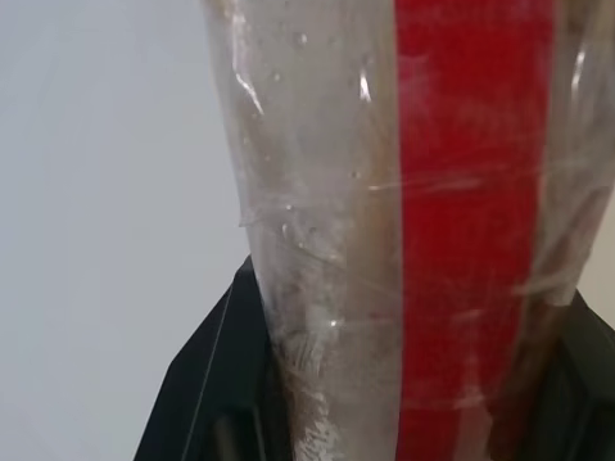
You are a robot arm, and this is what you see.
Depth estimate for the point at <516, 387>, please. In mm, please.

65

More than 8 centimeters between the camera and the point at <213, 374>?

Nope.

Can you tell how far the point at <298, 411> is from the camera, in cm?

7.3

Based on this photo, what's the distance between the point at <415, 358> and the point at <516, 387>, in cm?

1.5

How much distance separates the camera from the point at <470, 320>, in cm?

6.0

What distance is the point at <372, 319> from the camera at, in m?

0.062

